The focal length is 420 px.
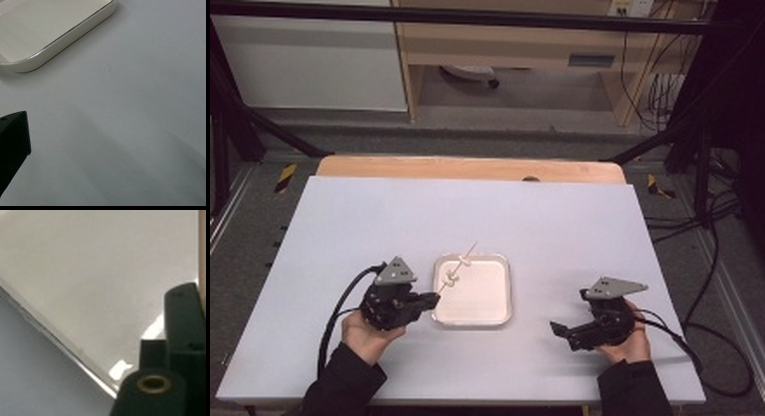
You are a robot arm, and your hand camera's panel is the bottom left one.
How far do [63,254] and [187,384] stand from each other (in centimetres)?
13.6

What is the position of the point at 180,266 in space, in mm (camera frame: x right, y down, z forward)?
(38, -23, 198)

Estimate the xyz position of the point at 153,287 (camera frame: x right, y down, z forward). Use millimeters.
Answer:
(24, -12, 192)

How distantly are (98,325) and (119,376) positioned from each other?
0.025 meters

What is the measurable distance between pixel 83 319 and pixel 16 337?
0.029m

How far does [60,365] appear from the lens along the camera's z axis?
0.578 feet

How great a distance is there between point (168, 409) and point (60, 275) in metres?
0.139

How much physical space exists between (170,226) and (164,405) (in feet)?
0.524

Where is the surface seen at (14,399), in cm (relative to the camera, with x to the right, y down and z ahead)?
(-3.4, 3.4, 17.0)

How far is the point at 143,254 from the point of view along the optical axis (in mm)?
201

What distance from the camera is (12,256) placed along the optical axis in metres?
0.199

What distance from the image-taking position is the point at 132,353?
0.177m

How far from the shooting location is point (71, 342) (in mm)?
178

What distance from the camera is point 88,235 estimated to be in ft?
0.676

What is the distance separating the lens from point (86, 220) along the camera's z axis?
210 mm

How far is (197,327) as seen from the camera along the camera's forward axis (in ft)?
0.272

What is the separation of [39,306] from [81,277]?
0.077 feet

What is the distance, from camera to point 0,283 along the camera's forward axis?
0.190 meters
